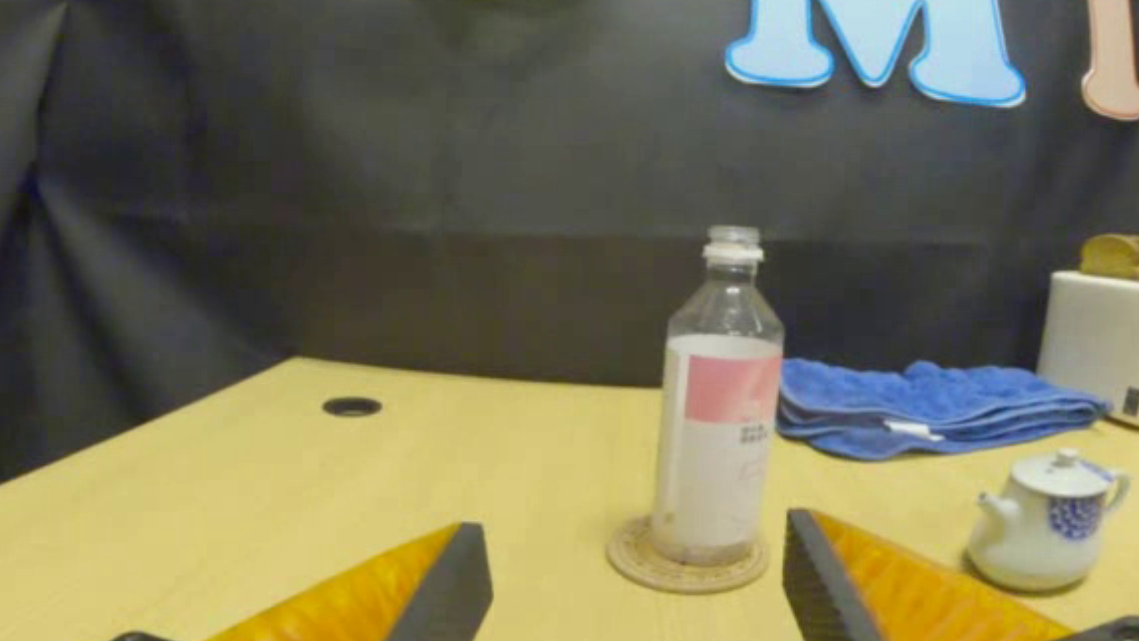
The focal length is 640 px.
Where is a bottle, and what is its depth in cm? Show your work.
Position in the image: (723, 333)
Endpoints: (664, 391), (775, 401)
Span in pixels = sqrt((775 - 664)^2 + (401 - 391)^2) = 111 px
True span ≈ 5.6 cm
Distance from the camera = focal length * true span / span in pixels = 640 * 5.6 / 111 = 32.3 cm
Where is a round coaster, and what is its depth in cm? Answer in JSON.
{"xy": [634, 556], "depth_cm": 32.5}
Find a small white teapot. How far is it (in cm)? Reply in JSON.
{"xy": [1032, 546], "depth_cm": 25.0}
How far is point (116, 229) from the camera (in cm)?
63.9
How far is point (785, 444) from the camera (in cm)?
52.3
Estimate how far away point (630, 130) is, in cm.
65.5
